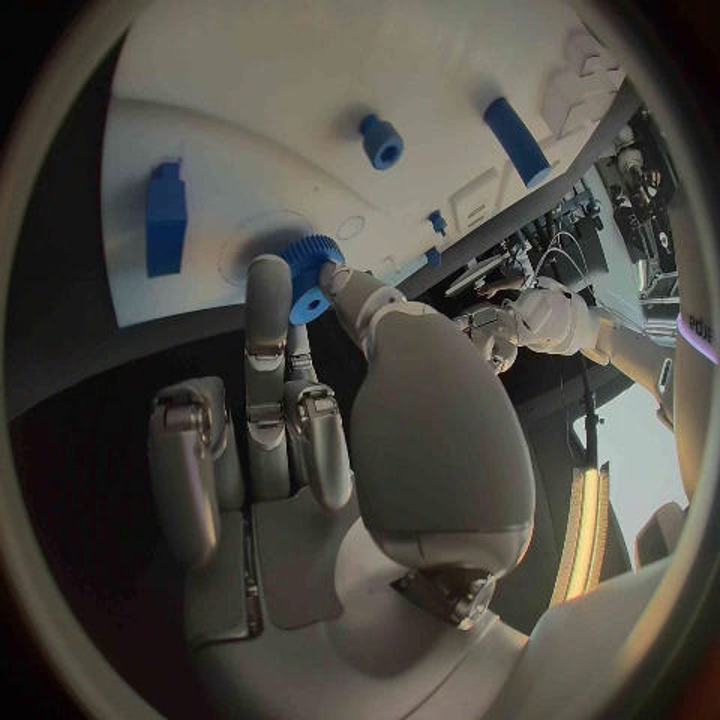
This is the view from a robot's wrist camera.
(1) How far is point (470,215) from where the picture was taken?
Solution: About 19.9cm
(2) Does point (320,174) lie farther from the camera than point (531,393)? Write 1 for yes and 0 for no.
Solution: 0
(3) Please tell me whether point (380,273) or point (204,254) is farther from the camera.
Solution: Point (380,273)
